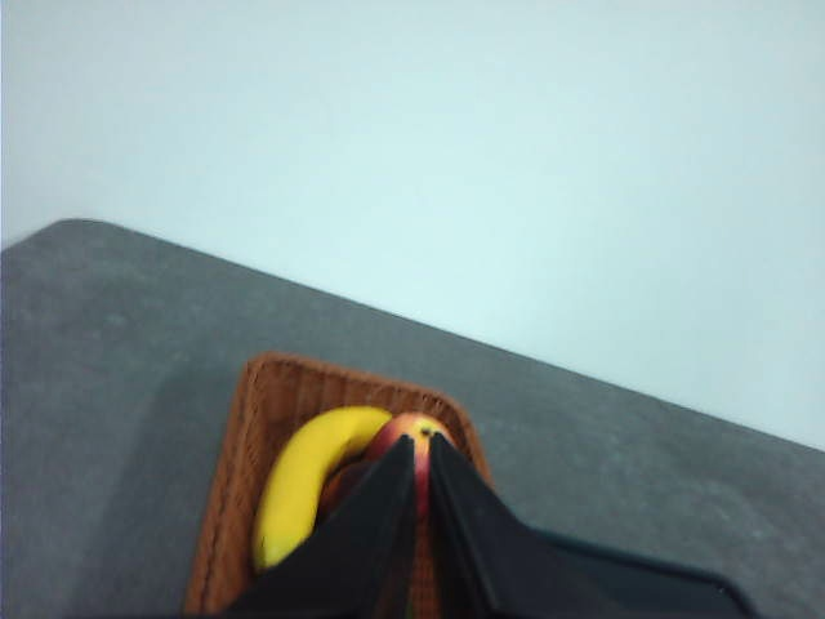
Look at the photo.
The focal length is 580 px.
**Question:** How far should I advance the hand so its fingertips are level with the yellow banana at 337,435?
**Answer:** 27.1 cm.

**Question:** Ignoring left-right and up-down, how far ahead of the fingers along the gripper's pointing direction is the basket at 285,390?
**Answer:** 32.6 cm.

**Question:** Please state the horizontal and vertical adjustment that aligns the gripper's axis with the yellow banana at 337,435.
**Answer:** 6.4 cm to the left; 16.9 cm down.

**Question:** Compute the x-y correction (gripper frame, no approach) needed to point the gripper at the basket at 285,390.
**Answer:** 11.4 cm to the left; 16.1 cm down.

